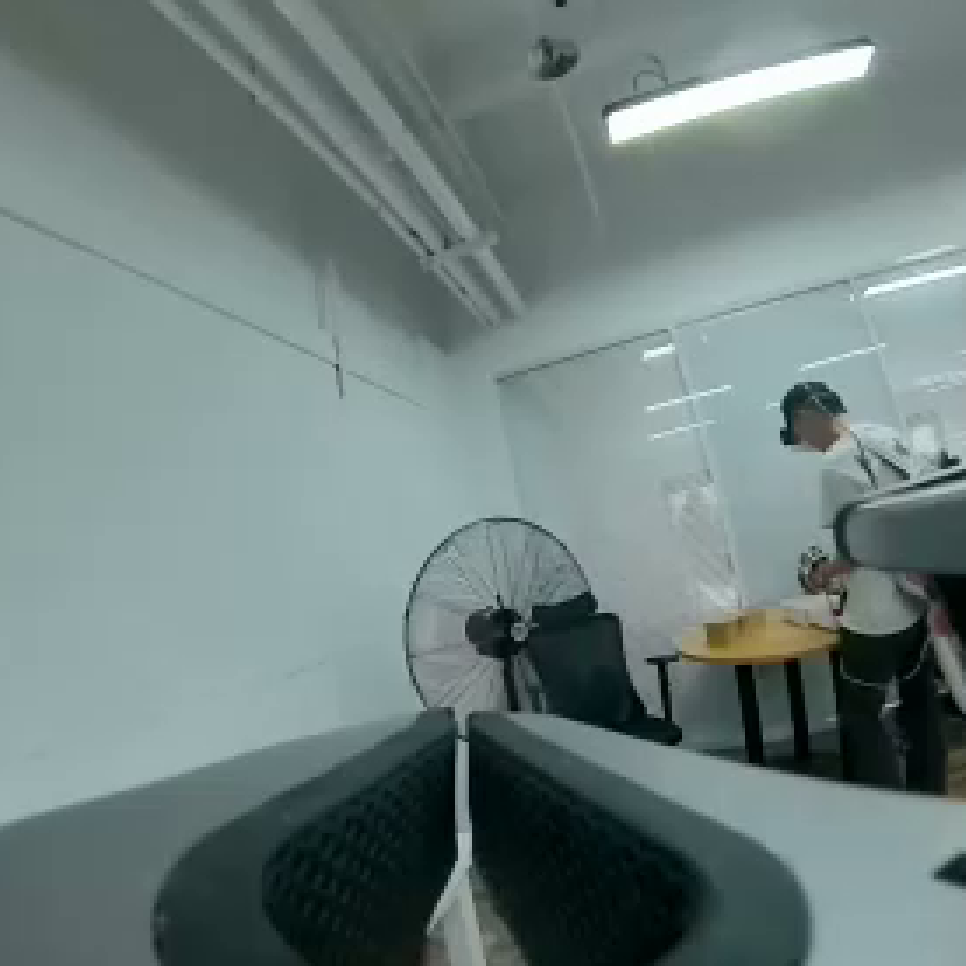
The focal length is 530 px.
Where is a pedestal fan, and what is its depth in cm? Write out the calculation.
Position in the image: (477, 593)
Endpoints: (416, 576), (528, 642)
Size in the image = √((528 - 416)² + (642 - 576)²) = 130 px
Real size ≈ 44.5 cm
Distance = focal length · real size / size in the image = 530 · 44.5 / 130 = 181.4 cm
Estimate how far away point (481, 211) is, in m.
2.724
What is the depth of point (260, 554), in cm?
140.9
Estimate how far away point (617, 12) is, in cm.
217.6
